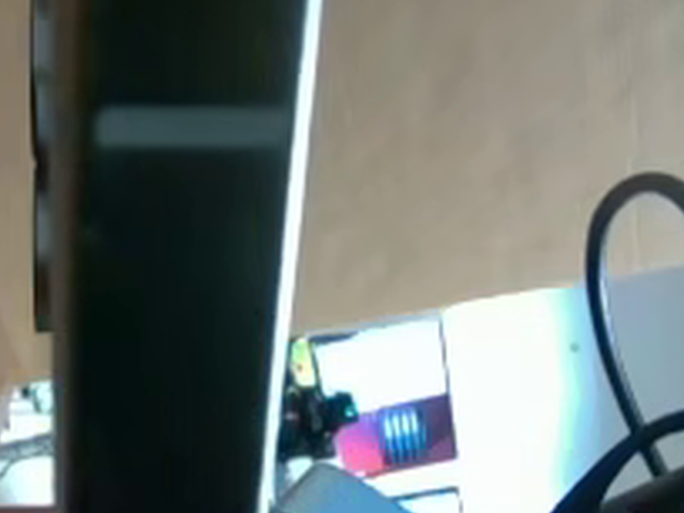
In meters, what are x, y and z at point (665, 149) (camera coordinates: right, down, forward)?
(0.266, -0.091, 0.976)

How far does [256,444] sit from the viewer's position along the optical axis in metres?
0.059

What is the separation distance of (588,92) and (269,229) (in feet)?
3.022

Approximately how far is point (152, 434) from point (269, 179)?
15 millimetres

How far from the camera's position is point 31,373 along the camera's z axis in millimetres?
1041

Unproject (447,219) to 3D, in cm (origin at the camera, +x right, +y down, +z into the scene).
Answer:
(8.7, -3.2, 98.2)

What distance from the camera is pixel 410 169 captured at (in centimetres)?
95.5

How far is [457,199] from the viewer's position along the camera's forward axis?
974 millimetres

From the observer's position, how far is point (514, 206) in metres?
0.982

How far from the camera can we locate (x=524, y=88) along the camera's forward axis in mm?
934

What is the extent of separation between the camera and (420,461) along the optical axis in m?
3.092

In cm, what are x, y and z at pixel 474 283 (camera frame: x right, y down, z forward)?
(11.3, 2.4, 101.5)

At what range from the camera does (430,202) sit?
97.2 cm

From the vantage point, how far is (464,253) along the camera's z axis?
1.001 meters
